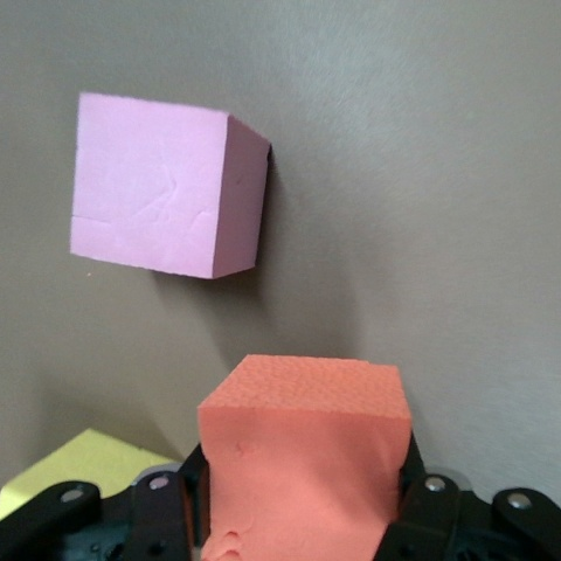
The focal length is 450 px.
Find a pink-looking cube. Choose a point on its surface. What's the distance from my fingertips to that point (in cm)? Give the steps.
Where the fingertips would meet: at (311, 456), depth ≈ 16.4 cm
Pink-looking cube: at (168, 184), depth ≈ 17.1 cm
Forward = object depth - fingertip depth = 17.1 - 16.4 = 0.7 cm
Right of the fingertips ≈ -5.5 cm
Down from the fingertips ≈ -10.1 cm
Total distance = √(forward² + right² + down²) = √(0.7² + (-5.5)² + (-10.1)²) = 11.5 cm
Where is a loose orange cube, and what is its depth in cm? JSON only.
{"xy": [306, 462], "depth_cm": 12.9}
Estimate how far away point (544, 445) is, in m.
0.227
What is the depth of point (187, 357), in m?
0.242
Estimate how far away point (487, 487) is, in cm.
23.2
